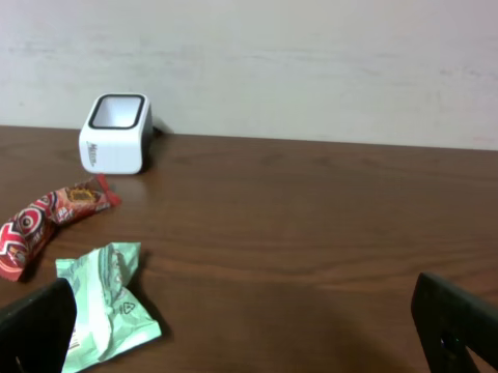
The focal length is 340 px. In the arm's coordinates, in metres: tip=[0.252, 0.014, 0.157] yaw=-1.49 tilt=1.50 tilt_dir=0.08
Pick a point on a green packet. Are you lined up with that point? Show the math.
Green packet: at (114, 324)
Going straight down, the gripper lands: below the picture
Gap right in the picture ≈ -0.089 m
Gap up in the picture ≈ 0.094 m
Picture right, in the arm's axes = (cos(yaw), sin(yaw)) = (cos(-1.49), sin(-1.49)) = (0.081, -0.997)
Picture up, in the arm's axes = (-sin(yaw), cos(yaw)) = (0.997, 0.081)
Move = gap right × picture right + gap up × picture up = -0.089 × (0.081, -0.997) + 0.094 × (0.997, 0.081) = (0.087, 0.096) m
Goal = tip + move = (0.252, 0.014) + (0.087, 0.096) = (0.339, 0.110) m
Length of the move = √(0.087² + 0.096²) = 0.130 m
Lined up (within 0.02 m)? 0.130 ≥ 0.02, so no
